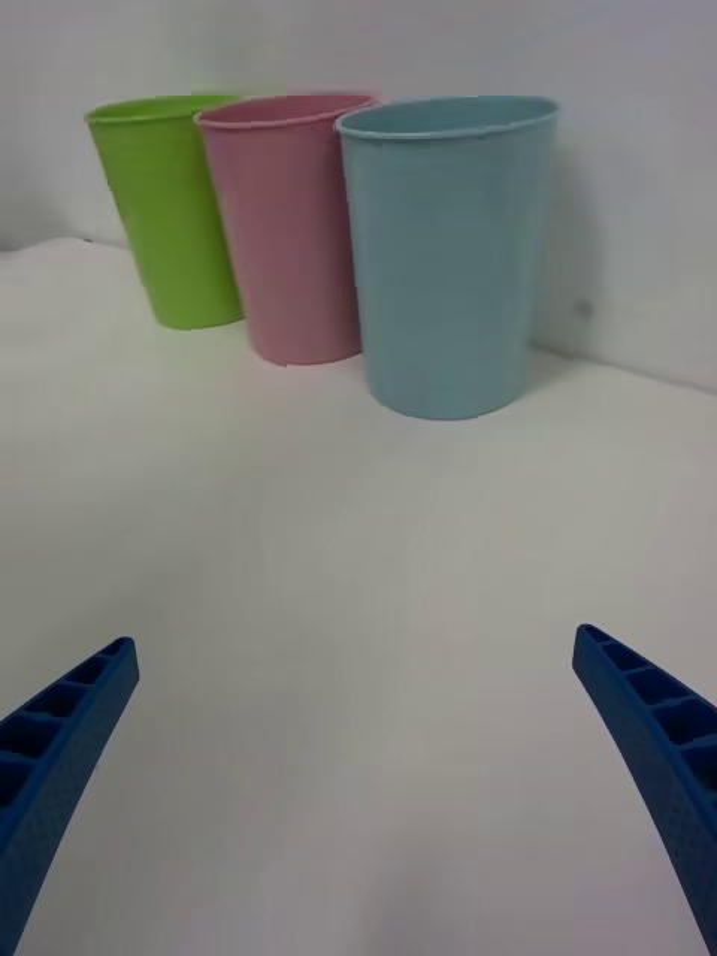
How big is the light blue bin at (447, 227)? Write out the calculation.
True span ≈ 26.6 cm
Edge pixels: (446, 99), (446, 418)
Span in pixels = 418 - 99 = 319 px
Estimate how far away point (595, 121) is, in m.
0.456
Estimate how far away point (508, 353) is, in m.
0.482
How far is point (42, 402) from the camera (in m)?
0.589
